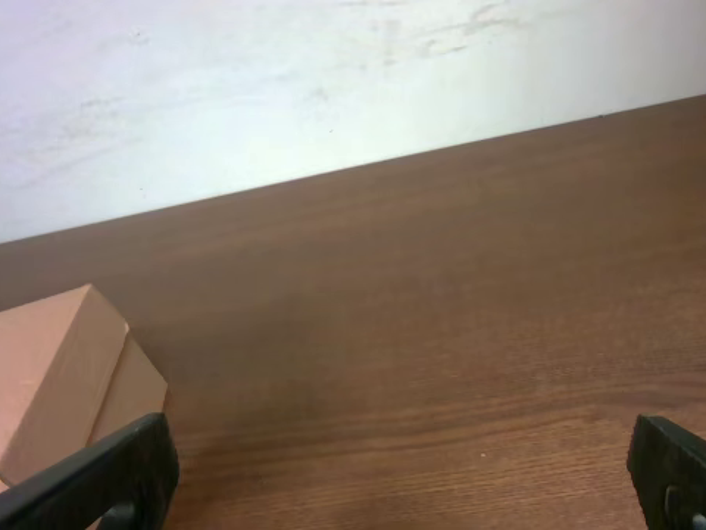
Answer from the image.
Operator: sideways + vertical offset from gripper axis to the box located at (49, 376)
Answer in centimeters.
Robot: 17.9 centimeters to the left, 7.8 centimeters down
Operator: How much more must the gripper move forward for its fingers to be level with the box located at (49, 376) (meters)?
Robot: 0.118 meters
